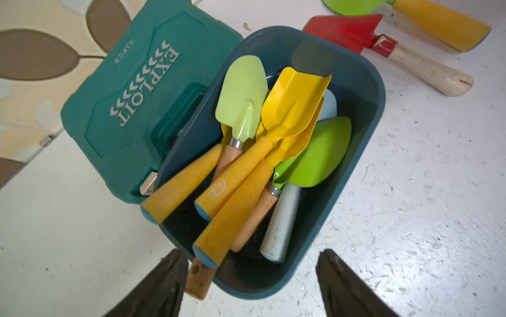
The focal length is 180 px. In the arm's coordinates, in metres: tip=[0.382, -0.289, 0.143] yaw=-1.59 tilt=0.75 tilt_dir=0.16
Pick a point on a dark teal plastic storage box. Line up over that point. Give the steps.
Dark teal plastic storage box: pixel (250, 278)
Going straight down, the gripper lands at: (266, 235)
Error right in the picture ≈ -0.018 m
Error up in the picture ≈ -0.037 m
Picture right, in the arm's axes = (cos(yaw), sin(yaw)) = (cos(-1.59), sin(-1.59)) = (-0.019, -1.000)
Picture up, in the arm's axes = (-sin(yaw), cos(yaw)) = (1.000, -0.019)
Move = error right * picture right + error up * picture up = -0.018 * (-0.019, -1.000) + (-0.037) * (1.000, -0.019) = (-0.037, 0.019) m
New position = tip + move = (0.382, -0.289) + (-0.037, 0.019) = (0.345, -0.270) m
Length of the move = sqrt((-0.037)^2 + 0.019^2) = 0.042 m
Lined up before moving (within 0.02 m)? 0.042 >= 0.02, so no
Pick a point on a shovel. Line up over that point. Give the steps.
Shovel: pixel (348, 31)
Going straight down, the gripper lands at: (266, 235)
Error right in the picture ≈ 0.111 m
Error up in the picture ≈ 0.230 m
Picture right, in the arm's axes = (cos(yaw), sin(yaw)) = (cos(-1.59), sin(-1.59)) = (-0.019, -1.000)
Picture up, in the arm's axes = (-sin(yaw), cos(yaw)) = (1.000, -0.019)
Move = error right * picture right + error up * picture up = 0.111 * (-0.019, -1.000) + 0.230 * (1.000, -0.019) = (0.228, -0.115) m
New position = tip + move = (0.382, -0.289) + (0.228, -0.115) = (0.610, -0.404) m
Length of the move = sqrt(0.228^2 + (-0.115)^2) = 0.255 m
Lined up before moving (within 0.02 m)? 0.255 >= 0.02, so no
